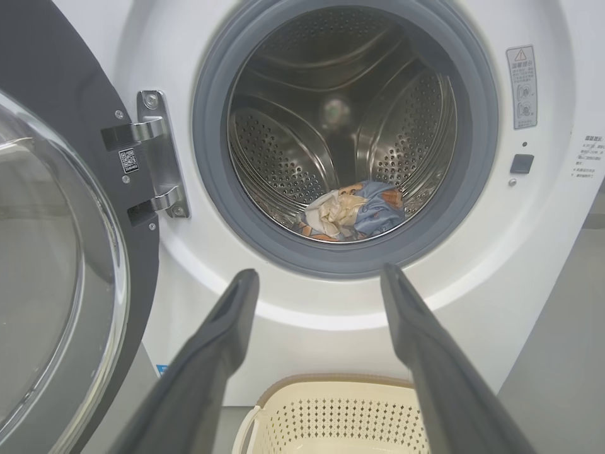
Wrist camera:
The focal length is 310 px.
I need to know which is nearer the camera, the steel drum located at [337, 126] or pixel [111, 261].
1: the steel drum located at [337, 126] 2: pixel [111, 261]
2

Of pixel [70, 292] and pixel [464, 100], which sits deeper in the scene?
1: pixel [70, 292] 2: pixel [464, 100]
2

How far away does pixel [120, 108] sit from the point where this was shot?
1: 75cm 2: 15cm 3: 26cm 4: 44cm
3

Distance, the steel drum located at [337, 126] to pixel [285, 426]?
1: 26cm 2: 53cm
2

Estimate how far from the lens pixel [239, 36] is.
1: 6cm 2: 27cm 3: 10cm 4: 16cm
2

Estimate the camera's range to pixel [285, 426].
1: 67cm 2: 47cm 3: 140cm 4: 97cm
2

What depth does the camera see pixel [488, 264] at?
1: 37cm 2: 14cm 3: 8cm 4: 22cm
1

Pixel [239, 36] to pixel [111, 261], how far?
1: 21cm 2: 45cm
1

